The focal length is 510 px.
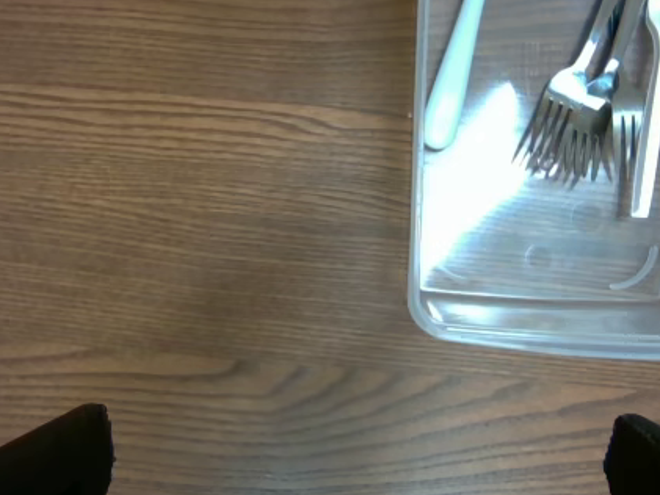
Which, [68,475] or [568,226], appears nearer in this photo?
[68,475]

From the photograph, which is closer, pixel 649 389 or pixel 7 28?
pixel 649 389

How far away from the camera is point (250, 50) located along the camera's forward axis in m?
0.32

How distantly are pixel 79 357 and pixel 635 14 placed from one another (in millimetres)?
404

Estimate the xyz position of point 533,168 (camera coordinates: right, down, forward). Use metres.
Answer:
(0.127, -0.049, 0.310)

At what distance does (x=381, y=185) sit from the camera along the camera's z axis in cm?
31.6

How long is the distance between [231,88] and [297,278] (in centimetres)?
12.5

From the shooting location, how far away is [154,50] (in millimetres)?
324

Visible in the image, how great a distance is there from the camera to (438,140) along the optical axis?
305mm

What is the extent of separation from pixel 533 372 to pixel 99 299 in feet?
0.90

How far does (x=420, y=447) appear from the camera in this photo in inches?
12.32

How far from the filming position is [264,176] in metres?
0.32

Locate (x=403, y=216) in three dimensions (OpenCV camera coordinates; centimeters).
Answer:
(4.6, -1.9, 31.5)

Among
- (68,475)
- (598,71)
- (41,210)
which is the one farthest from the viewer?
(41,210)

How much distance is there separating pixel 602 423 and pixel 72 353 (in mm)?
334

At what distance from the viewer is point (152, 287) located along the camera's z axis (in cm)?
32.3

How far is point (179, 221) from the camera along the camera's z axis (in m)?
0.32

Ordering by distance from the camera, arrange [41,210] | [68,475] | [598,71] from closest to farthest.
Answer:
[68,475] < [598,71] < [41,210]

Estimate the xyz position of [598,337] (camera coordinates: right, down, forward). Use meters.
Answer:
(0.119, 0.040, 0.218)

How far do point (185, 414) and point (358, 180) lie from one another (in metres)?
0.18

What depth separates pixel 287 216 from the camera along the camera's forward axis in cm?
31.9

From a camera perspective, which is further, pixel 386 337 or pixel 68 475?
pixel 386 337

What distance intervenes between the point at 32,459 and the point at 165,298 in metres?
0.25
